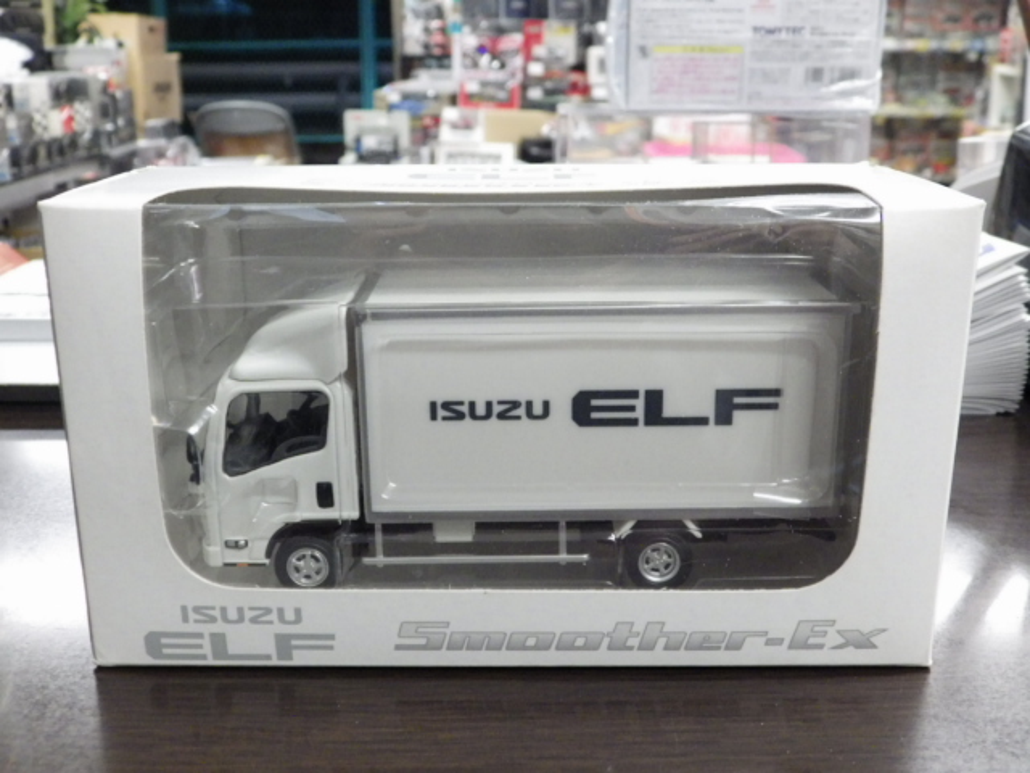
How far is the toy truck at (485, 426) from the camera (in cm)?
31.7
